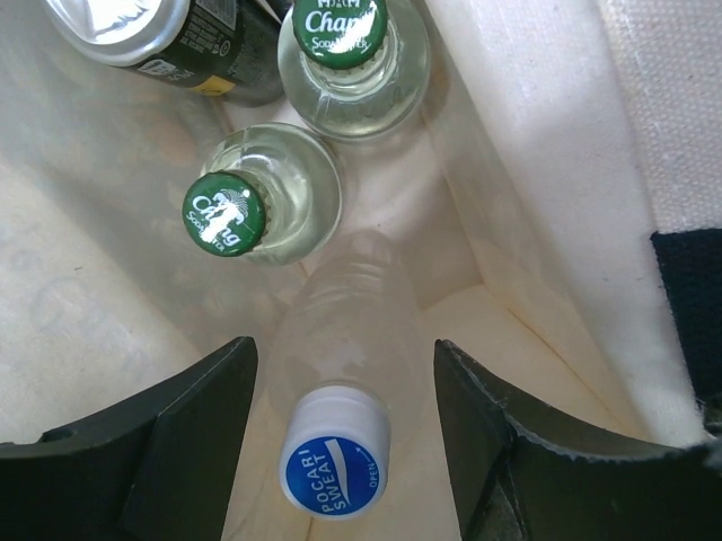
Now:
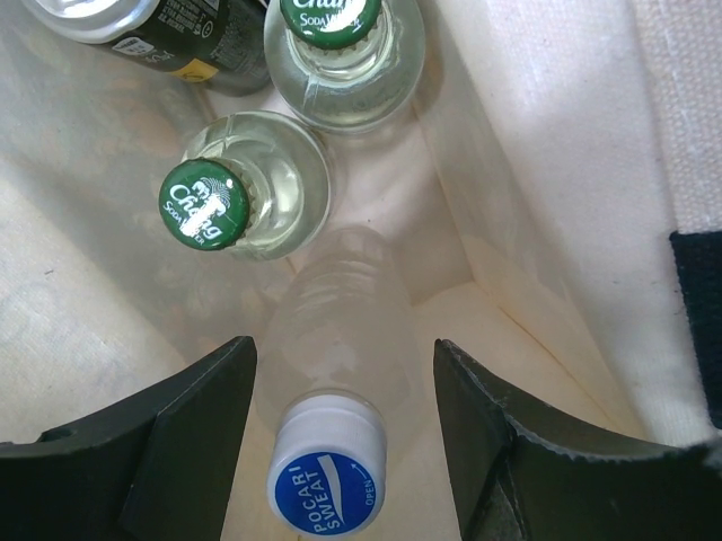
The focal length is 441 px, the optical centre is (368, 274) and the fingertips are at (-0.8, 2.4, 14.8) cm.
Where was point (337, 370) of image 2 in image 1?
[345, 364]
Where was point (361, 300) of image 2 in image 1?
[369, 299]
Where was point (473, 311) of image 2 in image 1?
[482, 313]
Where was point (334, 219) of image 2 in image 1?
[345, 224]
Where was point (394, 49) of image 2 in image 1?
[400, 66]
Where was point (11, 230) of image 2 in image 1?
[43, 231]
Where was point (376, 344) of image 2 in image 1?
[385, 344]
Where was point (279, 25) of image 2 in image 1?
[292, 44]
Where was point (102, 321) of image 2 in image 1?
[126, 314]
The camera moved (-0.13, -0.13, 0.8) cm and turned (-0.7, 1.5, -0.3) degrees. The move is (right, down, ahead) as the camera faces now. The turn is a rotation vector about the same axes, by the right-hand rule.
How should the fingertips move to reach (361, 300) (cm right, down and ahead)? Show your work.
Match in image 1: (369, 299)
Lens distortion: small
Without the rotation = (369, 299) rotated by (0.7, -1.5, 0.3) degrees = (357, 294)
Disparity in y = 294 − 300 = -6 px, too small to triangulate
Depth ≈ 17.6 cm
Right of the camera = (x − centre x) × depth ÷ focal length = (361 − 368) × 17.6 ÷ 441 = -0.3 cm
Down from the camera = (y − centre y) × depth ÷ focal length = (300 − 274) × 17.6 ÷ 441 = 1.0 cm
Offset = (right, down, depth) − fingertips = (-0.3, 1.0, 17.6) − (-0.8, 2.4, 14.8) = (0.5, -1.4, 2.8) cm
Between the fingers? no
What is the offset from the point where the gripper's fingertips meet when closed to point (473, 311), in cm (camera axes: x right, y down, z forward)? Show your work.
Match in image 1: (482, 313)
Lens distortion: small
Without the rotation = (482, 313) rotated by (0.7, -1.5, 0.3) degrees = (469, 308)
Disparity in x = 469 − 473 = -4 px, too small to triangulate
Depth ≈ 26.3 cm
Right of the camera = (x − centre x) × depth ÷ focal length = (473 − 368) × 26.3 ÷ 441 = 6.3 cm
Down from the camera = (y − centre y) × depth ÷ focal length = (311 − 274) × 26.3 ÷ 441 = 2.2 cm
Offset = (right, down, depth) − fingertips = (6.3, 2.2, 26.3) − (-0.8, 2.4, 14.8) = (7.1, -0.2, 11.5) cm
Between the fingers? no
